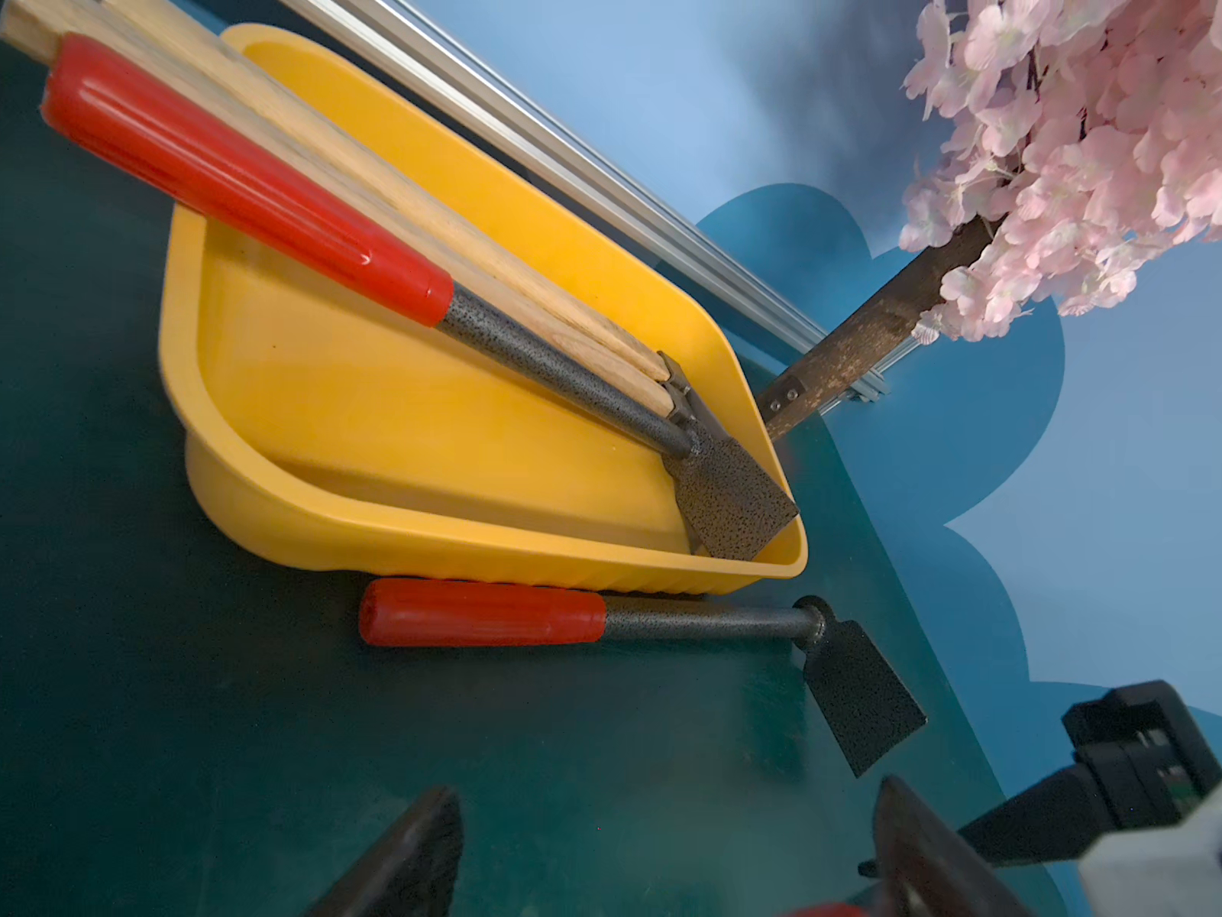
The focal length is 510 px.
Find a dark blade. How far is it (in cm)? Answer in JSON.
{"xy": [870, 711], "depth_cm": 35.8}
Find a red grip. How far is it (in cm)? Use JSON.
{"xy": [106, 103], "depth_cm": 13.2}
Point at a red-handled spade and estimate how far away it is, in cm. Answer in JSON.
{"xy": [412, 613], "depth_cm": 19.7}
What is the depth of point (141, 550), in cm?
16.8
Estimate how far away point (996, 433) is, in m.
0.685
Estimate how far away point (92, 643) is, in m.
0.152
